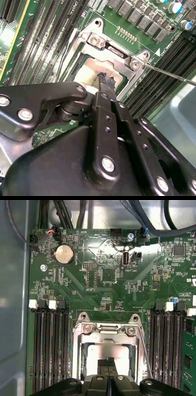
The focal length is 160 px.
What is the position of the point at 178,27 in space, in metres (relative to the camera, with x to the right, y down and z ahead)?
(0.074, -0.065, 0.150)

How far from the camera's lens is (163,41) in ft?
0.51

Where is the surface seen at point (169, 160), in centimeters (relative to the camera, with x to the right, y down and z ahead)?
(4.3, 3.7, 9.8)

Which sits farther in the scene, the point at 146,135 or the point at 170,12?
the point at 170,12

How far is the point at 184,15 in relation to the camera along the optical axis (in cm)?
14.5

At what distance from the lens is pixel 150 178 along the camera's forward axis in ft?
0.22

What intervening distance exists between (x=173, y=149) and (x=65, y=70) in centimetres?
11.4

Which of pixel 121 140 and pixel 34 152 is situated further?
pixel 121 140

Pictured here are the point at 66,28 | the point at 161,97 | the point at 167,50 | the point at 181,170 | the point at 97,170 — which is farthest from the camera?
the point at 161,97

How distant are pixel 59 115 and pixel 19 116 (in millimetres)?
43

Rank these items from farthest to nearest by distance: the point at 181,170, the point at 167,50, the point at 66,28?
the point at 167,50
the point at 66,28
the point at 181,170

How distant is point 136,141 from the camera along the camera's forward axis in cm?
8.6

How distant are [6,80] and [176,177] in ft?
0.49

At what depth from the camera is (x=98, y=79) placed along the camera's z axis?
0.15m

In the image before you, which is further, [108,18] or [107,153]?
[108,18]

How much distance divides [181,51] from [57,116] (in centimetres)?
13.2

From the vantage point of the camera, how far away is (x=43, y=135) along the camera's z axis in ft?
0.68

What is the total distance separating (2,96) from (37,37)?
0.09 meters

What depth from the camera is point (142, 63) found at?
0.16 m

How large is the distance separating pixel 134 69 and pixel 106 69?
0.091ft

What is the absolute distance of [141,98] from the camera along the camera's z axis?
7.30 inches

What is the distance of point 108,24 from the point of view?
14.2 centimetres

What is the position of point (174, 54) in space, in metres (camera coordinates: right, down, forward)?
(0.074, -0.043, 0.161)
